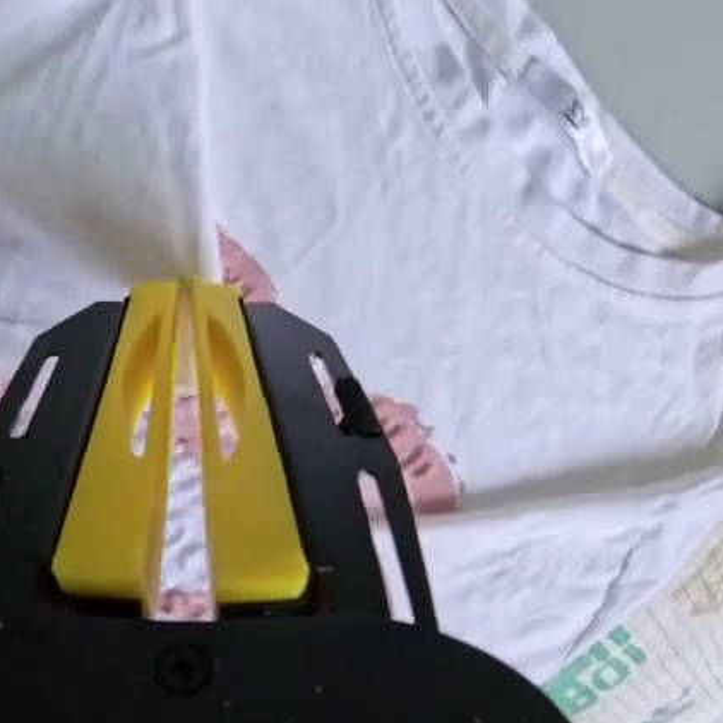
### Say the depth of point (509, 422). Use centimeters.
28.2cm.

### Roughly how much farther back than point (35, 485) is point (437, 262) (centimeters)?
18.4cm.

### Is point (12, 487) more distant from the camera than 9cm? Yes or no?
No.

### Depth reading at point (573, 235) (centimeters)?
24.5cm.

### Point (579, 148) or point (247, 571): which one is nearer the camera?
Point (247, 571).

